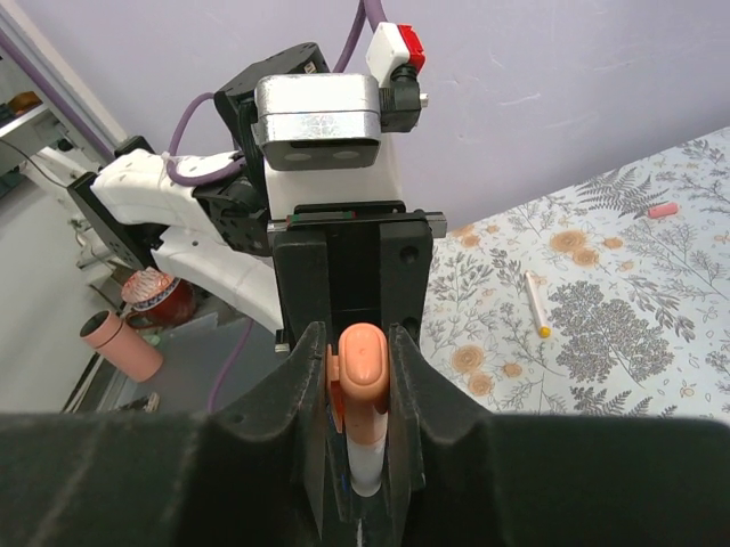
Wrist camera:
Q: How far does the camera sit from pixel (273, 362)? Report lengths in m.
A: approximately 0.683 m
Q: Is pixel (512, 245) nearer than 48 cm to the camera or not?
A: no
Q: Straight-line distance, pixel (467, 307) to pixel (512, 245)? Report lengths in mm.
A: approximately 124 mm
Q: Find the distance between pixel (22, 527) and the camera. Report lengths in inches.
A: approximately 1.2 in
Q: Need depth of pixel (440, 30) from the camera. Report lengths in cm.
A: approximately 57.8 cm
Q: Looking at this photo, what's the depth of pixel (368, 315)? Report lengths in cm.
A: approximately 21.0 cm
